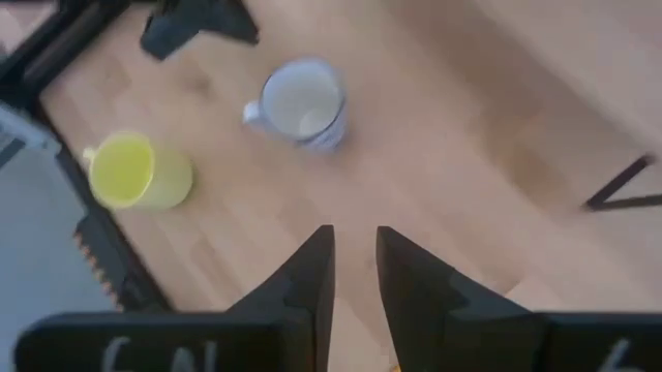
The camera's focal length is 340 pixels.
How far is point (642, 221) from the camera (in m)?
0.351
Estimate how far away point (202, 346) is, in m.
0.034
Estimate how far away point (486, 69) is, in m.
0.405
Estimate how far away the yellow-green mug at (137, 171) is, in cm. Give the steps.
Physical size ≈ 8.3 cm
Edges: (137, 133), (137, 206)
Apparent size = 206 - 133 = 73 px
Depth = focal length · physical size / apparent size = 340 · 8.3 / 73 = 38.7 cm
